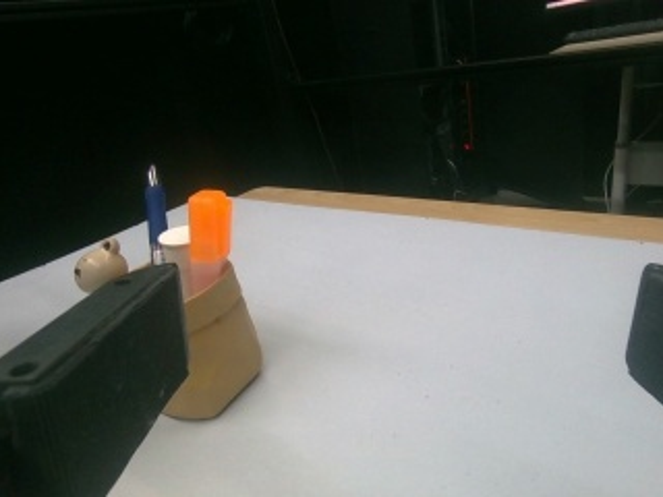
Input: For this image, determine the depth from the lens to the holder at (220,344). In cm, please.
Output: Around 25.7 cm.
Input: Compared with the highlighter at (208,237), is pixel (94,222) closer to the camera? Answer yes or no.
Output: No.
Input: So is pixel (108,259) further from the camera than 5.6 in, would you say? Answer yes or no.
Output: Yes.
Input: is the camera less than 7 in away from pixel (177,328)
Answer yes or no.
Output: Yes.
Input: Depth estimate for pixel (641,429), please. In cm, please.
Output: Around 20.1 cm.
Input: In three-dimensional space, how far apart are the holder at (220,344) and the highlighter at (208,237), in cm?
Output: Around 6.2 cm.
